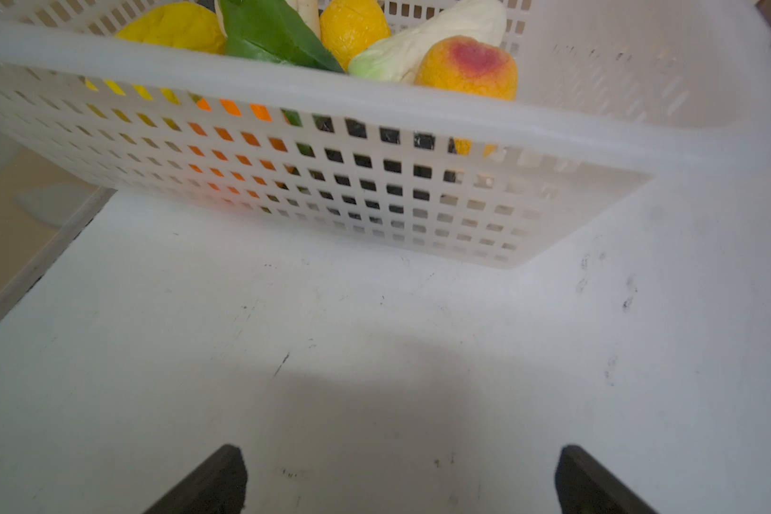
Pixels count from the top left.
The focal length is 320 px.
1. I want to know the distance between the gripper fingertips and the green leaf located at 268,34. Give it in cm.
21.5 cm
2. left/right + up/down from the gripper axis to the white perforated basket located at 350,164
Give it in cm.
1.8 cm to the left, then 7.1 cm up
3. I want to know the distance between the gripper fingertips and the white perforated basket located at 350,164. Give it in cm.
10.1 cm
